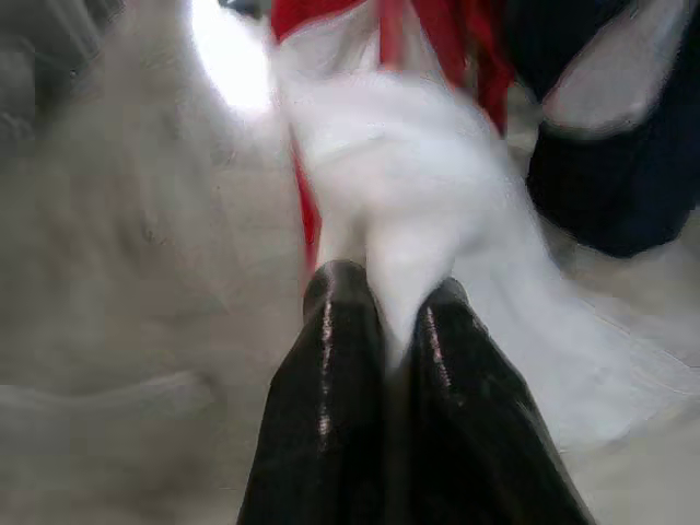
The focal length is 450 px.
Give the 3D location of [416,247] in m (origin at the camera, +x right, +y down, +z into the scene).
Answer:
(0.011, -0.003, 0.077)

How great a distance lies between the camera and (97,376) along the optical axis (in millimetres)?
833

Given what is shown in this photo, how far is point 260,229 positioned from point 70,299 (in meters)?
0.424

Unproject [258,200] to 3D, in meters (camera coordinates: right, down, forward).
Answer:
(-0.221, -0.146, 1.021)

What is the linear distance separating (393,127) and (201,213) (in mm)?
992

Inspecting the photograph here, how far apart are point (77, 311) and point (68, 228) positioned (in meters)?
0.270

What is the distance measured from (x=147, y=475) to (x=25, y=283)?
0.508 meters

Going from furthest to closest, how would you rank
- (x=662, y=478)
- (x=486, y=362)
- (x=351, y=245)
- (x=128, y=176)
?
1. (x=128, y=176)
2. (x=662, y=478)
3. (x=351, y=245)
4. (x=486, y=362)

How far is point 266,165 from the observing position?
3.633 feet

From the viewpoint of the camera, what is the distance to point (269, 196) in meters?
1.022

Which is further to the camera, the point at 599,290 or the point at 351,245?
the point at 599,290

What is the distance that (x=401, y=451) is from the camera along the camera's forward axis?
0.215 ft

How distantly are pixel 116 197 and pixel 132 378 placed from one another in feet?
1.690

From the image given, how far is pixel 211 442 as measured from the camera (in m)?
0.811

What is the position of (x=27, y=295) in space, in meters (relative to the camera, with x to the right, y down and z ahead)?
(-0.701, 0.068, 0.939)

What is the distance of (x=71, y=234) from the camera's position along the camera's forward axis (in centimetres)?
104.3

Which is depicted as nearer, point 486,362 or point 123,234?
point 486,362

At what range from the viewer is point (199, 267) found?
931 millimetres

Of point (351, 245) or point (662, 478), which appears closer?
point (351, 245)

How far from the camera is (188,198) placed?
1.069m

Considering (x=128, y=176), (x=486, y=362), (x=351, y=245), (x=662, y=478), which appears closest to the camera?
(x=486, y=362)

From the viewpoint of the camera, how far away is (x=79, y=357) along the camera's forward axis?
85.1 cm

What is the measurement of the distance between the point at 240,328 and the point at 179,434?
0.723ft
